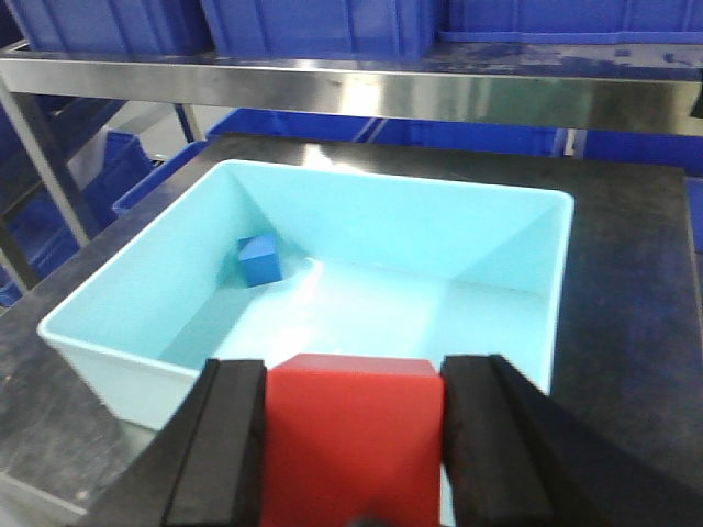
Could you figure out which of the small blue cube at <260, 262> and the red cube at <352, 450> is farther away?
The small blue cube.
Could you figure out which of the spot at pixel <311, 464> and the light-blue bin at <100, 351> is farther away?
The light-blue bin at <100, 351>.
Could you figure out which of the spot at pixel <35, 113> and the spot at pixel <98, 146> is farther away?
The spot at pixel <98, 146>.
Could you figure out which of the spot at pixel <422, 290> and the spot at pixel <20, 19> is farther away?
The spot at pixel <20, 19>.
